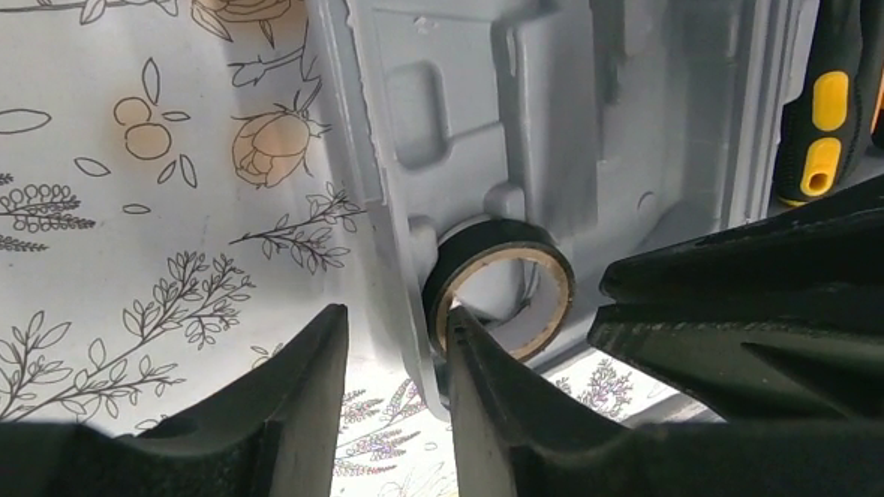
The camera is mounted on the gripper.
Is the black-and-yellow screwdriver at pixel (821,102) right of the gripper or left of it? right
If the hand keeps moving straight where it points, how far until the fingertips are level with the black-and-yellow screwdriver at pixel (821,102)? 76 mm
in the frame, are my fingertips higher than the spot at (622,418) yes
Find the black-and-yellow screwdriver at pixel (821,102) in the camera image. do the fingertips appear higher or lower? lower
